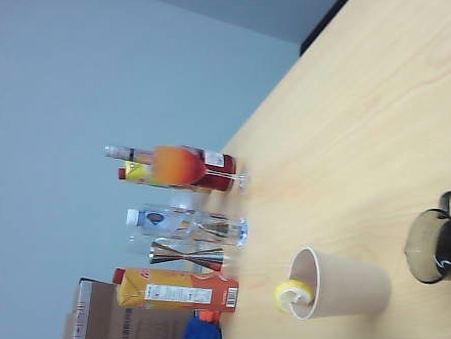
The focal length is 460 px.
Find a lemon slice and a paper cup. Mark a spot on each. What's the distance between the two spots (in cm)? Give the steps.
Lemon slice: pixel (291, 293), depth ≈ 50.5 cm
Paper cup: pixel (348, 286), depth ≈ 47.3 cm
Offset in the image plane ≈ 5.8 cm
Depth offset = 50.5 - 47.3 = 3.2 cm
Distance = √(offset in the image plane² + depth offset²) = √(5.8² + 3.2²) = 6.6 cm
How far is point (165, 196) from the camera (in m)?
2.061
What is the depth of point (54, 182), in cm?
189.8
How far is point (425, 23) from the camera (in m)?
0.507
